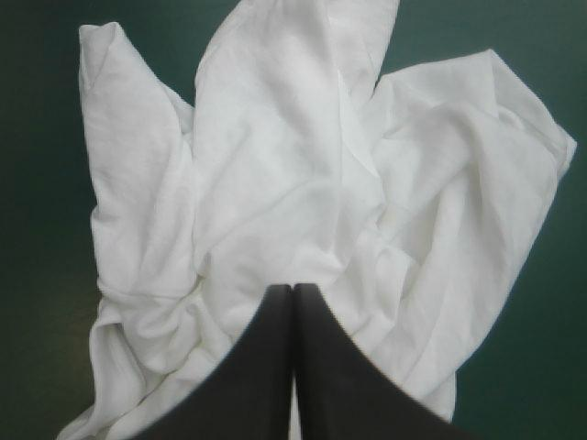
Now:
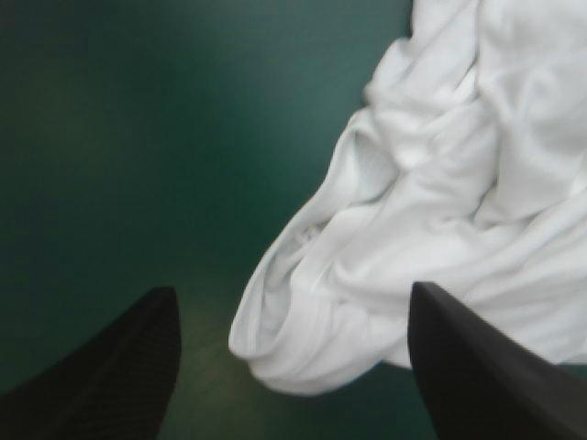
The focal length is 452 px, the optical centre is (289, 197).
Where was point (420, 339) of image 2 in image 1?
on the gripper
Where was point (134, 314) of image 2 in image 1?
on the gripper
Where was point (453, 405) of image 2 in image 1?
on the gripper
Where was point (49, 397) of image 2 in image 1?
on the gripper
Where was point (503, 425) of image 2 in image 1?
on the gripper
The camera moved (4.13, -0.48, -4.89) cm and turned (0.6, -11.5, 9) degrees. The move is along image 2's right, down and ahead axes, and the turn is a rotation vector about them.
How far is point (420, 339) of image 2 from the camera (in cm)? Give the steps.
Match in image 1: it moves with the camera, so can't triangulate
Depth by eye ≈ 10.9 cm
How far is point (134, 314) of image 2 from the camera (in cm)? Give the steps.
Match in image 1: it moves with the camera, so can't triangulate
Depth by eye ≈ 9.9 cm
